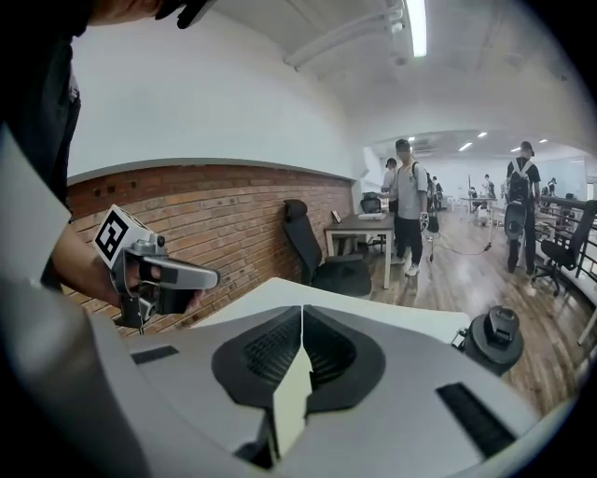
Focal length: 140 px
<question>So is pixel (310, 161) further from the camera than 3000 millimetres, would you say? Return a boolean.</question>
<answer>false</answer>
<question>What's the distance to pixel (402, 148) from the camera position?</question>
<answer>The depth of pixel (402, 148) is 130.6 centimetres.</answer>
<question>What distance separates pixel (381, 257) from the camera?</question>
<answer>The estimated depth of pixel (381, 257) from the camera is 230.8 centimetres.</answer>
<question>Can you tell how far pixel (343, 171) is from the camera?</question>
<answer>Pixel (343, 171) is at a depth of 202.5 centimetres.</answer>
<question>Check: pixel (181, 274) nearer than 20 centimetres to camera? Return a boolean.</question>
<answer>true</answer>
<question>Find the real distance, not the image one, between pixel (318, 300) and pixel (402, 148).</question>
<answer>The estimated distance from pixel (402, 148) to pixel (318, 300) is 189.9 centimetres.</answer>
